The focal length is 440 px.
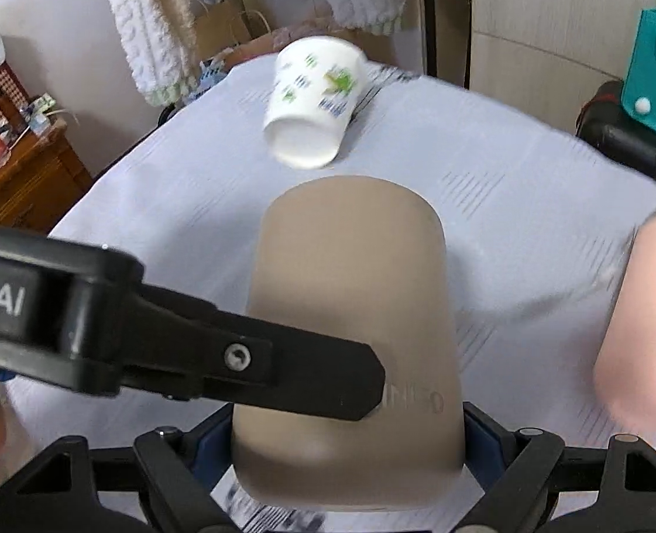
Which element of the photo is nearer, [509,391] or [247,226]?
[509,391]

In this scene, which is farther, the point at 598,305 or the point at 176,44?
the point at 176,44

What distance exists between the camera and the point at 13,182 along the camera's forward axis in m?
0.833

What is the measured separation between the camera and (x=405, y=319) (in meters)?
0.111

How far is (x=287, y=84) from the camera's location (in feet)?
0.912

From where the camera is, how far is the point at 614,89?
1.906 ft

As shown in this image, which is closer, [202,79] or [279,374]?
[279,374]

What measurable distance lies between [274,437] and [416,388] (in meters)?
0.038

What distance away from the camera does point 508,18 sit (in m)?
0.697

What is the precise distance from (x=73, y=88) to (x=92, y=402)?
133.7 cm

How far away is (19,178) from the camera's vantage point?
33.18 inches

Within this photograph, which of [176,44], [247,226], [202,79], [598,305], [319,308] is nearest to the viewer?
[319,308]

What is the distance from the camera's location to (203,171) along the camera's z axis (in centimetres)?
32.2

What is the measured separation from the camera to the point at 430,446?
101mm

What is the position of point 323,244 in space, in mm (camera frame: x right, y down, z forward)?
(-1, -6, 120)

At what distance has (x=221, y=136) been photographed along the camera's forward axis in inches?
13.53

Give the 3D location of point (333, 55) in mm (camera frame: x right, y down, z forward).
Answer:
(3, -150, 283)

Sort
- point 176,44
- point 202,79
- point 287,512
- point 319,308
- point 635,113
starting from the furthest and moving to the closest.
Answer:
1. point 202,79
2. point 176,44
3. point 635,113
4. point 287,512
5. point 319,308

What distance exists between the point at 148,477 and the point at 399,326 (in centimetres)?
7.1

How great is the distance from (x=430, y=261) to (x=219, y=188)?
0.221m

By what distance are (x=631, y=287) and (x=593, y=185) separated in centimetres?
11.0

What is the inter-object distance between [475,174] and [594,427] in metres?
0.177

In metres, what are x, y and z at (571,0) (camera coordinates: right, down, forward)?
(0.421, -0.494, 0.580)
